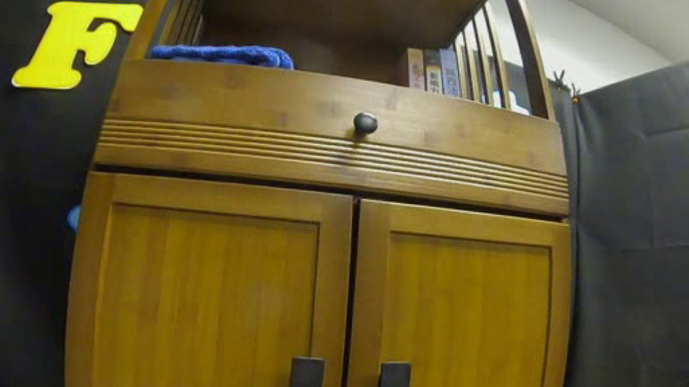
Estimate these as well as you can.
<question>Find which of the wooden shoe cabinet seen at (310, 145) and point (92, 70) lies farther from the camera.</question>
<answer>point (92, 70)</answer>
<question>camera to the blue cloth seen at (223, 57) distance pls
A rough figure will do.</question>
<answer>523 mm</answer>
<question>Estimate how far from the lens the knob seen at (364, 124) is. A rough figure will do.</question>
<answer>460 mm</answer>
